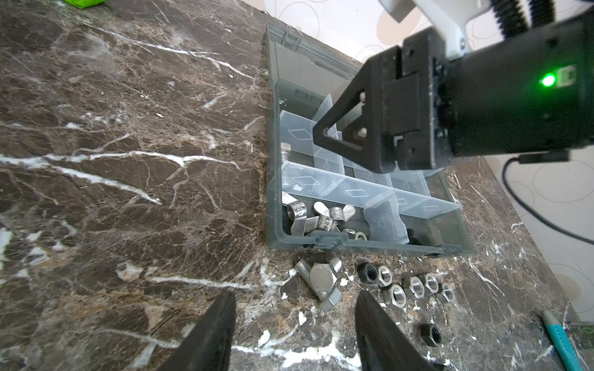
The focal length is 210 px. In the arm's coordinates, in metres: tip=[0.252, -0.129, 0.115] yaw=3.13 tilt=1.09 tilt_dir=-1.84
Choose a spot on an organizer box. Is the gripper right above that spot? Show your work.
Organizer box: at (370, 247)
Going straight down, the gripper lands at: (236, 315)
Error right in the image ≈ 0.122 m
Error up in the image ≈ 0.057 m
Image right, in the arm's axes = (cos(yaw), sin(yaw)) = (cos(3.13), sin(3.13)) = (-1.000, 0.012)
Image up, in the arm's axes = (-sin(yaw), cos(yaw)) = (-0.012, -1.000)
Move = error right * image right + error up * image up = 0.122 * (-1.000, 0.012) + 0.057 * (-0.012, -1.000) = (-0.123, -0.056) m
New position = tip + move = (0.252, -0.129) + (-0.123, -0.056) = (0.129, -0.185) m
Length of the move = sqrt((-0.123)^2 + (-0.056)^2) = 0.135 m
Lined up (within 0.02 m)? 0.135 >= 0.02, so no
